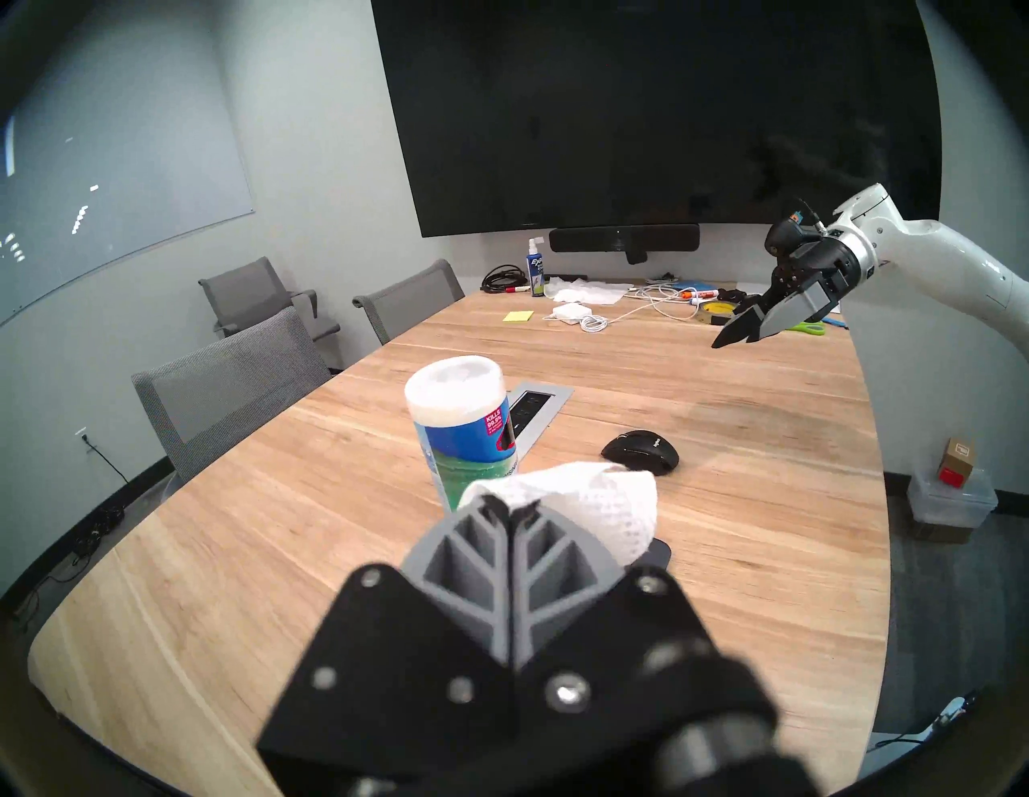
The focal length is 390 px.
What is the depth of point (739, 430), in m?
0.589
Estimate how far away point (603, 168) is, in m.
1.095
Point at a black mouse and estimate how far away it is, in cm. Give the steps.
Position in the image: (641, 449)
Endpoints: (607, 443), (678, 458)
Size in the image = √((678 − 607)² + (458 − 443)²) = 73 px
Actual size ≈ 9.9 cm
Distance from the camera = focal length × actual size / size in the image = 390 × 9.9 / 73 = 52.9 cm
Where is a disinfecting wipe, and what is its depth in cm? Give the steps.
Position in the image: (455, 397)
Endpoints: (420, 444), (508, 414)
Size in the image = √((508 − 420)² + (444 − 414)²) = 93 px
Actual size ≈ 9.8 cm
Distance from the camera = focal length × actual size / size in the image = 390 × 9.8 / 93 = 41.1 cm
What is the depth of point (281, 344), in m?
1.000
